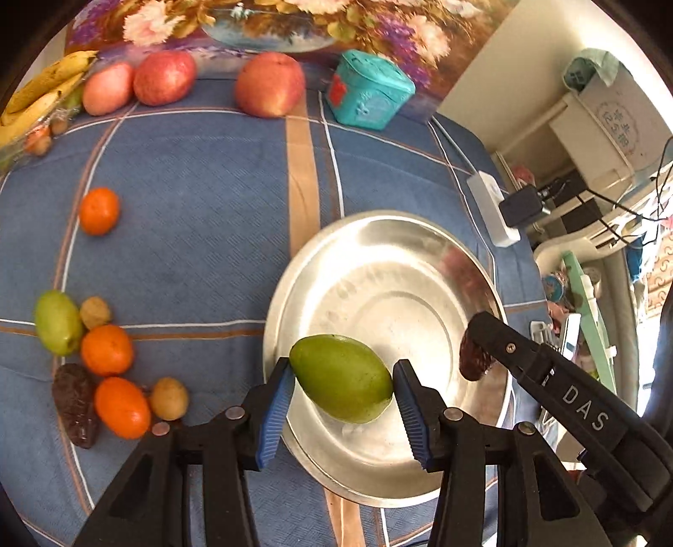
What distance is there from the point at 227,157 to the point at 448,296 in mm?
237

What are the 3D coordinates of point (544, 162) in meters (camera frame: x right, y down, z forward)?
(0.540, -0.352, 0.454)

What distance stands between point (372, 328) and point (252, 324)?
9.0 centimetres

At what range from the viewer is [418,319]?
0.706 ft

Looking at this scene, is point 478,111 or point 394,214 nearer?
point 394,214

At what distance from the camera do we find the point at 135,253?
0.450 ft

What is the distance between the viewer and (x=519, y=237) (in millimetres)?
301

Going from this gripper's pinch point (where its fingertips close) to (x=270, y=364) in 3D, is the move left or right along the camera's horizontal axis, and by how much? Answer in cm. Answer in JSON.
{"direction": "left", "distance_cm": 3.7}

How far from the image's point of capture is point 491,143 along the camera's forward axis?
0.437 metres

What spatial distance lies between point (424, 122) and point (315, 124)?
0.209 metres

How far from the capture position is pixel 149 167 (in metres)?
0.151

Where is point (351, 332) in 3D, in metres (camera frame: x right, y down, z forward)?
(0.008, 0.027, 0.188)

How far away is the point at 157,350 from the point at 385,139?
1.043 feet

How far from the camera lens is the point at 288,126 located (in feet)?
0.711

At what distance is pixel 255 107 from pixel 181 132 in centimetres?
7.5

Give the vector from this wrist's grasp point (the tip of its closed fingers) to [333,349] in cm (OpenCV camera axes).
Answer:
(-0.3, -1.3, -2.6)

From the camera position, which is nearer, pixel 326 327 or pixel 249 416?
pixel 249 416

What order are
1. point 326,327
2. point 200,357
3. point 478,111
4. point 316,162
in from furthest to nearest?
point 478,111 > point 316,162 > point 326,327 > point 200,357

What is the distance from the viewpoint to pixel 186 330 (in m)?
0.142

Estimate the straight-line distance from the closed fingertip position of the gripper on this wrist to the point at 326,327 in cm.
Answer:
5.2

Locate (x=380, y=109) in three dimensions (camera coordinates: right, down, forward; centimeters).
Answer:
(4.6, -21.3, 23.7)

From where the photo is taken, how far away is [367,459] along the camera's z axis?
0.527ft

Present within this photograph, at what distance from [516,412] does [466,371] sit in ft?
0.648

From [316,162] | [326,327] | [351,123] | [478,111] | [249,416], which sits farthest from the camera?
[478,111]

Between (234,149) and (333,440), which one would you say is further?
(234,149)

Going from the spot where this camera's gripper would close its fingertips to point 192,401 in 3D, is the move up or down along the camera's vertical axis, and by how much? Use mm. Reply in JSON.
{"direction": "down", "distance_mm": 31}

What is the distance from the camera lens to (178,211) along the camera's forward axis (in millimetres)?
156
